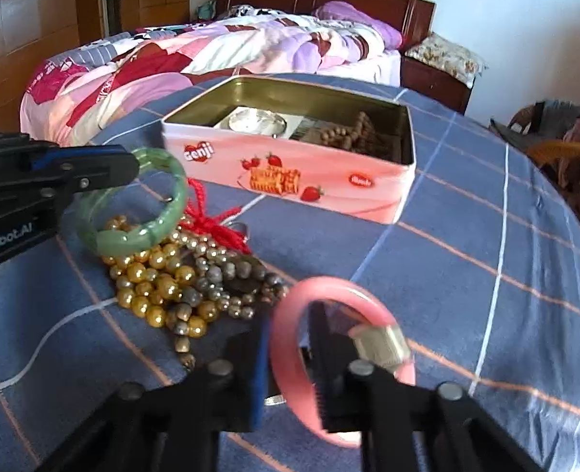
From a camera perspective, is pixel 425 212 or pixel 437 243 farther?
pixel 425 212

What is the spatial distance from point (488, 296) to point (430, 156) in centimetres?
17.5

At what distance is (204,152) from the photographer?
20.7 centimetres

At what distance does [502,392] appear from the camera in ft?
0.358

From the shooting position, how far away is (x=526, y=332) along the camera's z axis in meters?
0.136

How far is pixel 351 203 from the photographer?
0.199 m

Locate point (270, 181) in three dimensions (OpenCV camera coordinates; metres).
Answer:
(-0.014, -0.039, 0.208)

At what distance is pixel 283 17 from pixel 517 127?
4.690 ft

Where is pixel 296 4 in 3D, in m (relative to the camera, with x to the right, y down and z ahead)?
(0.062, -1.912, 1.883)

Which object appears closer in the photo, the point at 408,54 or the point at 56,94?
the point at 56,94

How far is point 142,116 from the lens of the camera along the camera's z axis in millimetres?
301

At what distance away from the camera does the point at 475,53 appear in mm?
1523

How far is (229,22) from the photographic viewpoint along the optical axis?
3.501 ft

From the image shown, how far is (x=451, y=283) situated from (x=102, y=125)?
0.752 meters

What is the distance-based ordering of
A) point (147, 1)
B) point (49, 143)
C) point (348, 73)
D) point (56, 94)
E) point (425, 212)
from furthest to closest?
point (147, 1), point (348, 73), point (56, 94), point (425, 212), point (49, 143)

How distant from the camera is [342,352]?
85 mm

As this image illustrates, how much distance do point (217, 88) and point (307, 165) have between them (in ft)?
0.509

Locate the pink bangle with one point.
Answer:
(334, 294)
